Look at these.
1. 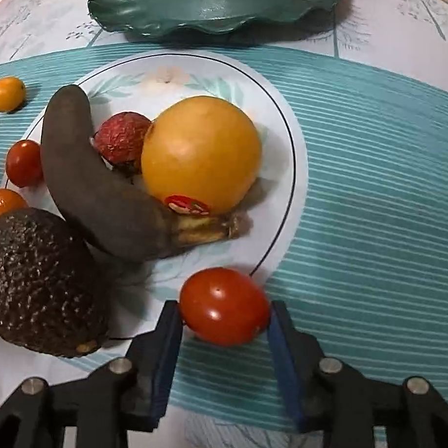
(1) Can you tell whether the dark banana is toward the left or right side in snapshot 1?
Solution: Left.
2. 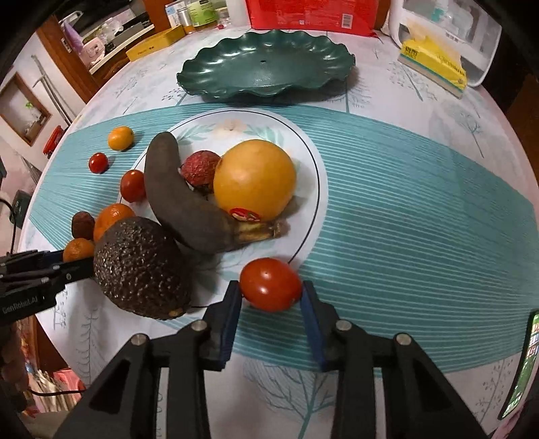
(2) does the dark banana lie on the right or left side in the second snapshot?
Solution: Left.
